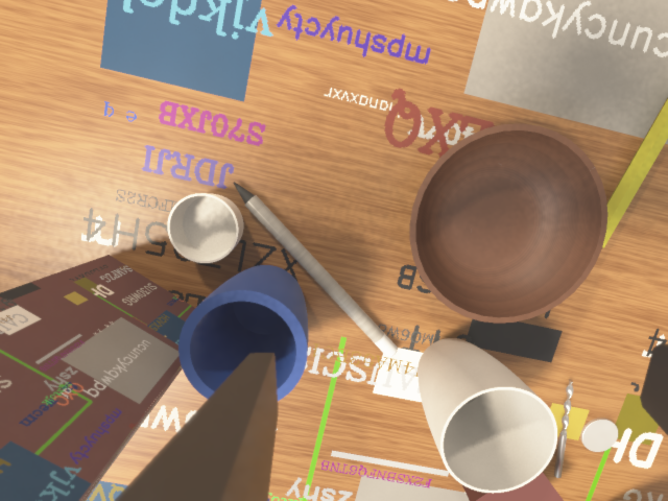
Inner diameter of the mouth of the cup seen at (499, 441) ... 49 millimetres
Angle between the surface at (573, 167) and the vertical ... 26 deg
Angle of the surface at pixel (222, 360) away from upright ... 2 deg
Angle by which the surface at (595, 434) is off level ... 0 deg
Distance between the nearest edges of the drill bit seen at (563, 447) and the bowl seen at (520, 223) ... 67 millimetres
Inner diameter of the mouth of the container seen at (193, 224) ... 33 millimetres
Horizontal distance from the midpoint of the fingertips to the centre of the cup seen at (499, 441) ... 78 millimetres
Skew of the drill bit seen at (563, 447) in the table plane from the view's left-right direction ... 89 deg
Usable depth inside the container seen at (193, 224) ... 16 millimetres
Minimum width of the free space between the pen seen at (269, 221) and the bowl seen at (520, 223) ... 41 millimetres
